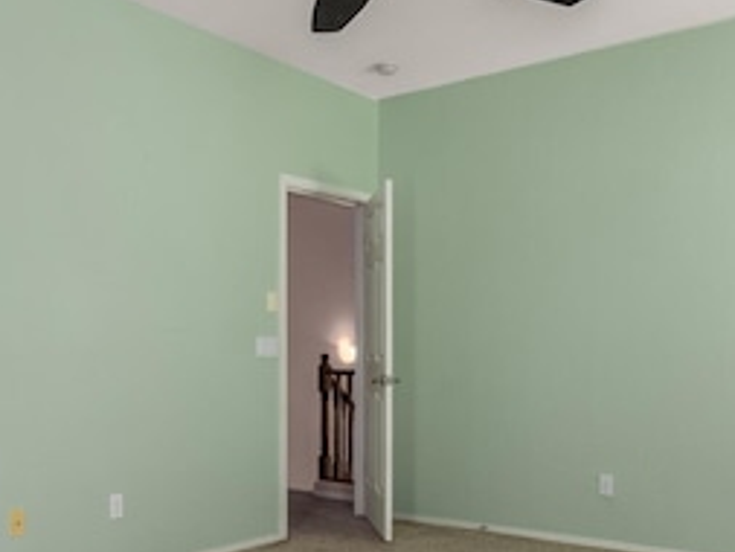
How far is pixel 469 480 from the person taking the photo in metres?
5.24

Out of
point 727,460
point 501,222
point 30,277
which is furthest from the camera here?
point 501,222

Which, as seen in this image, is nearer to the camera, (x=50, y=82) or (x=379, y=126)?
(x=50, y=82)

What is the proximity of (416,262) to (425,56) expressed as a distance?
4.17 ft

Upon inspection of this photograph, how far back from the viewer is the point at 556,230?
5056mm

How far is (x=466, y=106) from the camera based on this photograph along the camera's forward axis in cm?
547

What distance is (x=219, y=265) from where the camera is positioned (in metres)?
4.56

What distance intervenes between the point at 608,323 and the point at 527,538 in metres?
1.31

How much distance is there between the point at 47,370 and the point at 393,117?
9.79 ft

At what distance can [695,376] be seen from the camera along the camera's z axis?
4536 millimetres

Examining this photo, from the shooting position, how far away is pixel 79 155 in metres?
3.90

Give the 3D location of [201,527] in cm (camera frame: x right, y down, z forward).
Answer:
(-87, 131, 433)

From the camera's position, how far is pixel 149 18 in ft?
14.1

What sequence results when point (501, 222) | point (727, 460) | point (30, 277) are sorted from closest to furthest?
1. point (30, 277)
2. point (727, 460)
3. point (501, 222)

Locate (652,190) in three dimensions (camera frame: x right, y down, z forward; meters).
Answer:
(1.51, -0.44, 4.75)

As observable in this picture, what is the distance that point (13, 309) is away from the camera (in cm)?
357

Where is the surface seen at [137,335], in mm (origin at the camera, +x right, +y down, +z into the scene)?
(-1114, 296, 4102)

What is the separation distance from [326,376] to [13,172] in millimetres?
3884

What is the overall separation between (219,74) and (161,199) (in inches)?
32.1

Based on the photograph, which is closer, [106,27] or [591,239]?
[106,27]

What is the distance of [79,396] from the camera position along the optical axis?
3.81 metres

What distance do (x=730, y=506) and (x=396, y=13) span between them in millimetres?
2987

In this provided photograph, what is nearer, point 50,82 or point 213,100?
point 50,82
